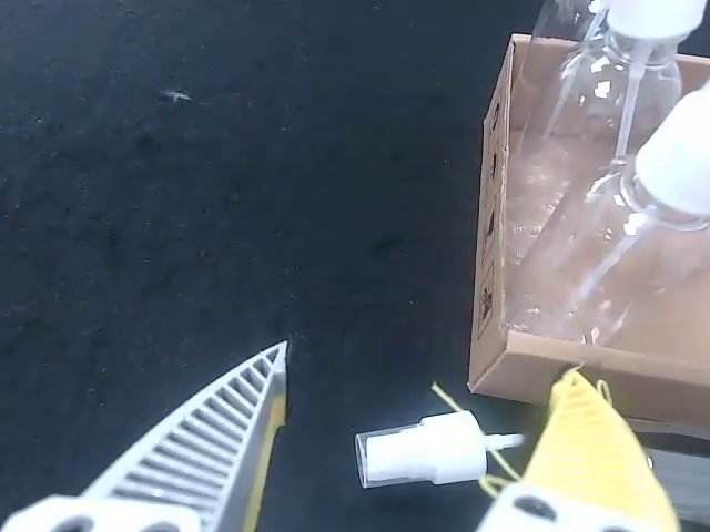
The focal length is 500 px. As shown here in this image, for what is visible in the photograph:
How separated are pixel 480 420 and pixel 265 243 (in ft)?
0.39

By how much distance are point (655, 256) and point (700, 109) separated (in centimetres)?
4.5

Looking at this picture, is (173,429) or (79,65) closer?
(173,429)

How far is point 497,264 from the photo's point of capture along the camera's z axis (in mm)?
188

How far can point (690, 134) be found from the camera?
4.34 inches

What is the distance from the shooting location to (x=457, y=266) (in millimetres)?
229

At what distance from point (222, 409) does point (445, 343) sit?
0.13m

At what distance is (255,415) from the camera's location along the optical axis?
0.10m

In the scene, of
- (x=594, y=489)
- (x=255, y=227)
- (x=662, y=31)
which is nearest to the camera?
(x=594, y=489)

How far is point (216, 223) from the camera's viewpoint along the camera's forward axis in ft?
0.78

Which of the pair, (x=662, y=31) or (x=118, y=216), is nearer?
(x=662, y=31)

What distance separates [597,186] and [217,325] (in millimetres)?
151

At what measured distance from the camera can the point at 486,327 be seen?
19.1 centimetres

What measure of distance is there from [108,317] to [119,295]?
0.035ft

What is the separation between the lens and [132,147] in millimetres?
258

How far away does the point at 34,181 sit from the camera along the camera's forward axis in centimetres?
24.8

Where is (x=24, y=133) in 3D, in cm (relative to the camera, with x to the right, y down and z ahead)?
(-16.4, -6.6, 26.2)

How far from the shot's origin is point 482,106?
0.28m

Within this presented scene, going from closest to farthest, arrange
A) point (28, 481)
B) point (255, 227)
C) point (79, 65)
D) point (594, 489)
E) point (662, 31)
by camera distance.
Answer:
1. point (594, 489)
2. point (662, 31)
3. point (28, 481)
4. point (255, 227)
5. point (79, 65)

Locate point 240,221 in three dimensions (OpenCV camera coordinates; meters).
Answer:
(-0.048, -0.018, 0.238)

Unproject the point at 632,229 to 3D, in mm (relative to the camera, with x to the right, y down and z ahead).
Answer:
(78, -8, 136)

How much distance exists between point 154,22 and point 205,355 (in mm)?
215

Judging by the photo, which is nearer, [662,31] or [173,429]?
[173,429]
